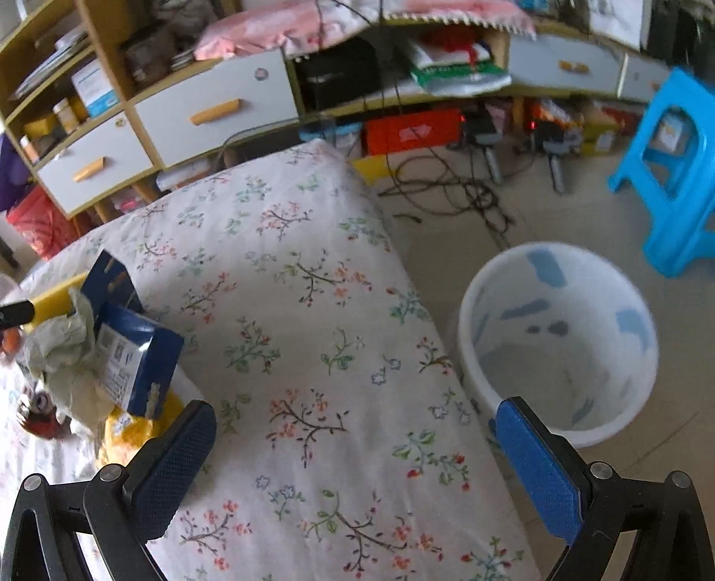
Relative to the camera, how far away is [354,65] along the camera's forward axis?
1.970ft

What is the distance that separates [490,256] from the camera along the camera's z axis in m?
0.636

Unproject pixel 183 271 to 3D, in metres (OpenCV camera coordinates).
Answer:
(-0.175, -0.027, 0.286)

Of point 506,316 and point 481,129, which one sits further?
point 481,129

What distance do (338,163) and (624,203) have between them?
3.018 feet

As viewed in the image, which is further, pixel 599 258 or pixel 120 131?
pixel 120 131

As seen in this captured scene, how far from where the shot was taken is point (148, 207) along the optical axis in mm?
357

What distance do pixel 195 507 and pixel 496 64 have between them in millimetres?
1025

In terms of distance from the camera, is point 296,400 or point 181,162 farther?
point 181,162

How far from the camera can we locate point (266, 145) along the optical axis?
759mm

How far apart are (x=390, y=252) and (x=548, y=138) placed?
769 millimetres

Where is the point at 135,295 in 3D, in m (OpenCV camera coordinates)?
(-0.194, -0.003, 0.230)

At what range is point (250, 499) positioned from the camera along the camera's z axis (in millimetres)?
171

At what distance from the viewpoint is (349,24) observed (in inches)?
19.54

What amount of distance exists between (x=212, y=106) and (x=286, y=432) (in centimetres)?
70.4

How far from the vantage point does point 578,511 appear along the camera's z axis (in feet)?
0.157

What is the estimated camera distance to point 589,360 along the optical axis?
0.289 meters

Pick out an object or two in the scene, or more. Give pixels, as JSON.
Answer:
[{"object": "can", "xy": [43, 414]}, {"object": "bright blue plastic stool", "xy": [670, 170]}]
